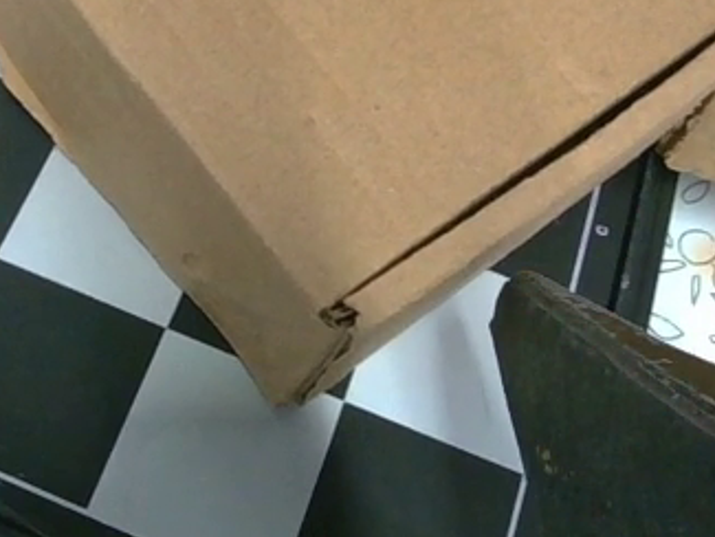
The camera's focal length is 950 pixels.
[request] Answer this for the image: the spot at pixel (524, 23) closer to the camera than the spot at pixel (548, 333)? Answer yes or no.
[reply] no
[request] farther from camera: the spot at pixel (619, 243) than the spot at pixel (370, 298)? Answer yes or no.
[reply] yes
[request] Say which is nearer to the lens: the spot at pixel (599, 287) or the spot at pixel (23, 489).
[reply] the spot at pixel (23, 489)
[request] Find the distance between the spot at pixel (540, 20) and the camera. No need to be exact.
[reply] 0.15 meters
